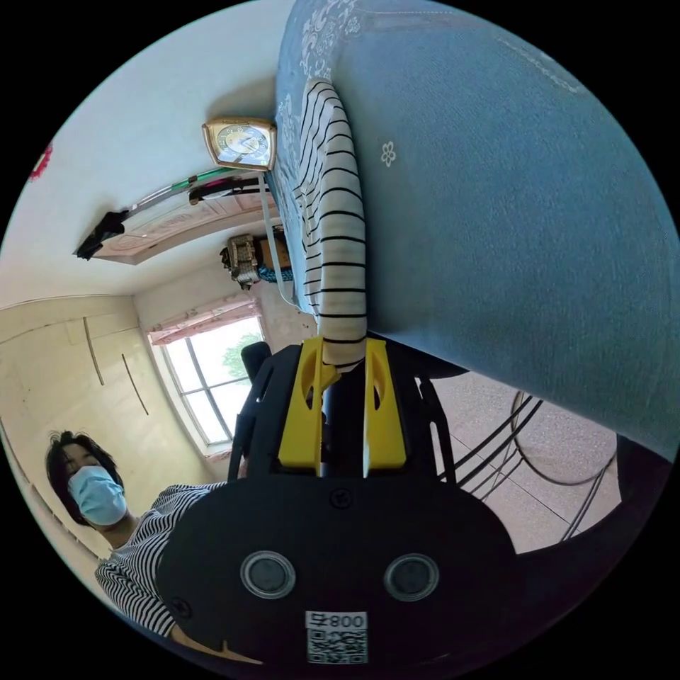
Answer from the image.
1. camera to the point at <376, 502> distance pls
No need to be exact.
~4 cm
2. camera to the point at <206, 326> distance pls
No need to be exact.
~378 cm
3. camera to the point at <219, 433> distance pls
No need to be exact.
~476 cm
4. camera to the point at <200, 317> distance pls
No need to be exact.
~366 cm
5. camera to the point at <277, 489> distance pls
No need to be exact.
~5 cm
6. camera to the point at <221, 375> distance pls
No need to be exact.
~437 cm
